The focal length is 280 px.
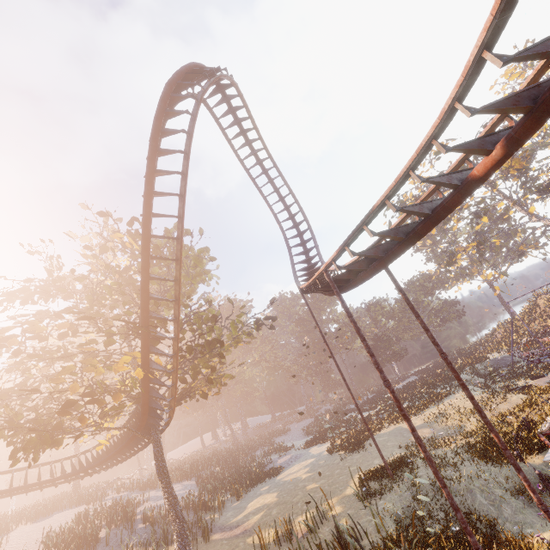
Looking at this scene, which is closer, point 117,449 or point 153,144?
point 153,144

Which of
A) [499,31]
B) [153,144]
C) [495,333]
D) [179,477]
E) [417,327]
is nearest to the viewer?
[499,31]

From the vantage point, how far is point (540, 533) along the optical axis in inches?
347

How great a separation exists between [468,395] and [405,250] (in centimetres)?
468

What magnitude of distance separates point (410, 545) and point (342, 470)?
1158 cm

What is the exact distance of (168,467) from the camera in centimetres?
5197

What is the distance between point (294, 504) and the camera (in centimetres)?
1672

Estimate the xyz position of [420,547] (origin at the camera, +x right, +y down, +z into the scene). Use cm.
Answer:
(425, 795, 802)

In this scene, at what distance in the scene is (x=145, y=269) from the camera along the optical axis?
1168cm

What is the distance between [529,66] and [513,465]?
5733cm

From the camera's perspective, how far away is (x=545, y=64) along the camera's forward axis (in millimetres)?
4945

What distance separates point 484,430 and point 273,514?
1310cm

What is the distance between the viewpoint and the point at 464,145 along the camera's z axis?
5266mm

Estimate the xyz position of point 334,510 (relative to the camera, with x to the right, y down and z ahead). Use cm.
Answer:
(299, 1179, 1379)

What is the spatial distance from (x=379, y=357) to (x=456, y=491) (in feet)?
137

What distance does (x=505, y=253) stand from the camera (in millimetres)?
58938

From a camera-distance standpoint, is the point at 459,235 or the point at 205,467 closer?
the point at 205,467

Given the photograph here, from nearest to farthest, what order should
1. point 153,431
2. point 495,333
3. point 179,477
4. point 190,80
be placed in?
point 190,80, point 153,431, point 179,477, point 495,333

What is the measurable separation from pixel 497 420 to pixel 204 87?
24558 millimetres

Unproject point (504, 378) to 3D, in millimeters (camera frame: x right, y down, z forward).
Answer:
(21395, 9638, 25594)

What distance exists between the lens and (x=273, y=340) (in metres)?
76.1

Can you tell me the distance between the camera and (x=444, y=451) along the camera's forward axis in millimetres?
14352

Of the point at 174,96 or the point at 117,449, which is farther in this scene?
the point at 117,449
